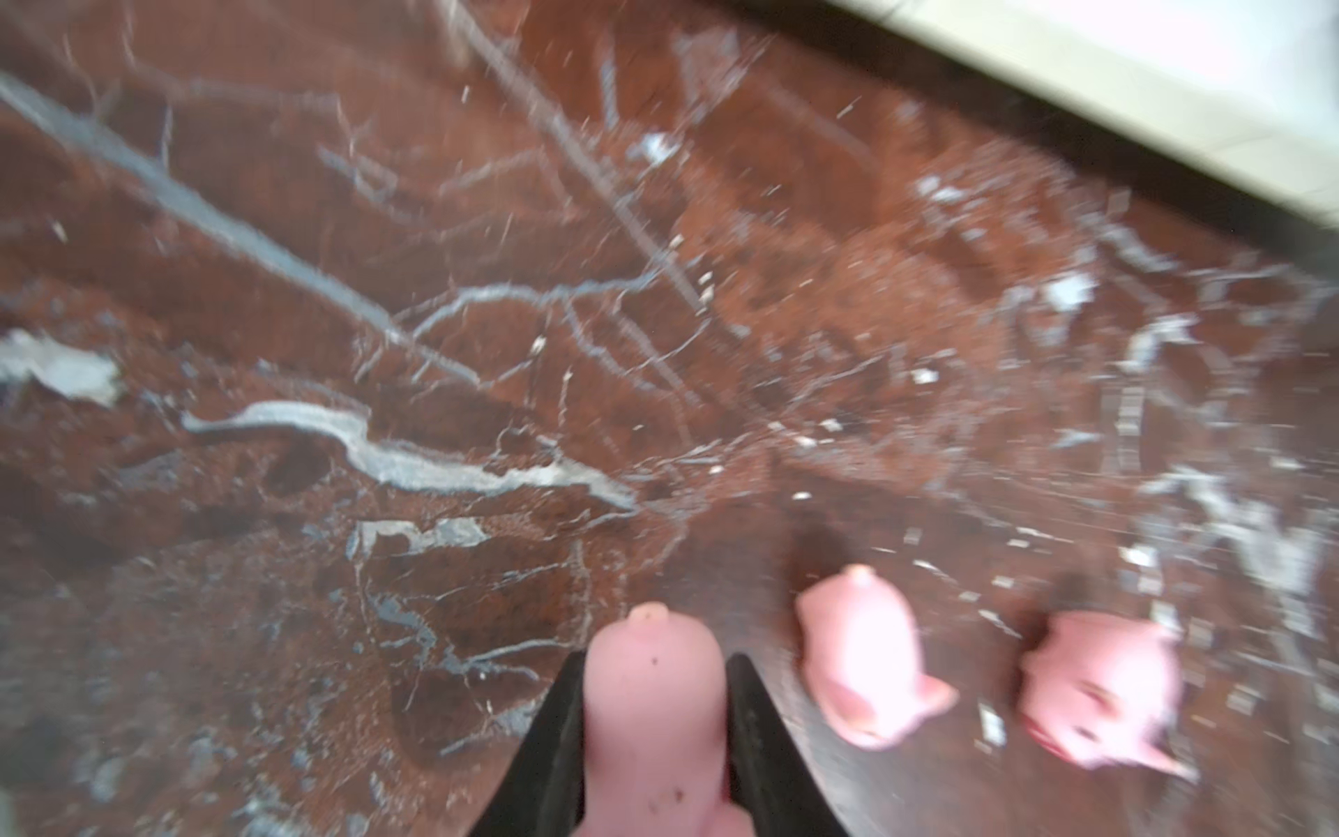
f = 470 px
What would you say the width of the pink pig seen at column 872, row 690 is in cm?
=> 3.5 cm
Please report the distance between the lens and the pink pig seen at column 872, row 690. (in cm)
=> 12.8 cm
